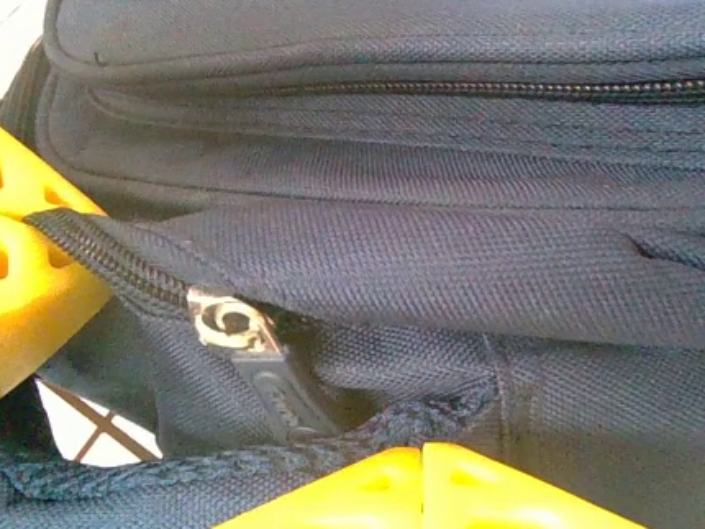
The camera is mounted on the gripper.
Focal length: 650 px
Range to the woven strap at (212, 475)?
10.4 centimeters
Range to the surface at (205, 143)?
15.4 centimeters
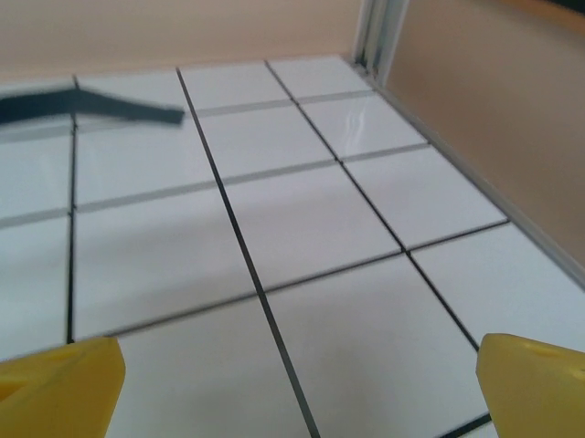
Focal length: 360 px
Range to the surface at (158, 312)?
19.4 centimeters
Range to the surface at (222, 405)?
16.5 centimeters
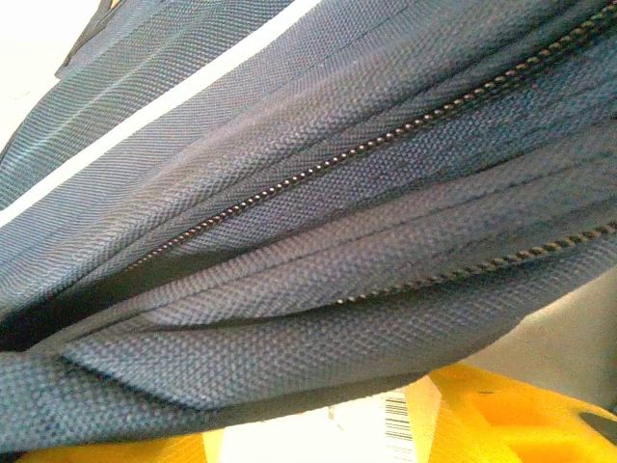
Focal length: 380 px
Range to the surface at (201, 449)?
7.4 centimeters
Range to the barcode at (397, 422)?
15.6 centimeters
